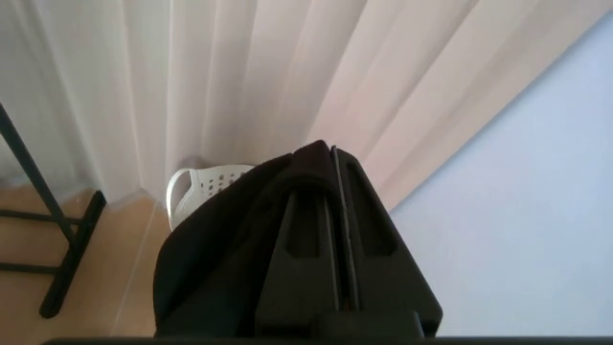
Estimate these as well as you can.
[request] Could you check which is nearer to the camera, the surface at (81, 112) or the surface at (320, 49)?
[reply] the surface at (320, 49)
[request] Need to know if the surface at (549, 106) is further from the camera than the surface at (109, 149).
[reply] no
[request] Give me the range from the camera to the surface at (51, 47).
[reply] approximately 611 mm
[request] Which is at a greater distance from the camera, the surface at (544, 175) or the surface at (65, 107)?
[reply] the surface at (65, 107)
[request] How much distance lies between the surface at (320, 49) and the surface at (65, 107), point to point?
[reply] approximately 614 mm
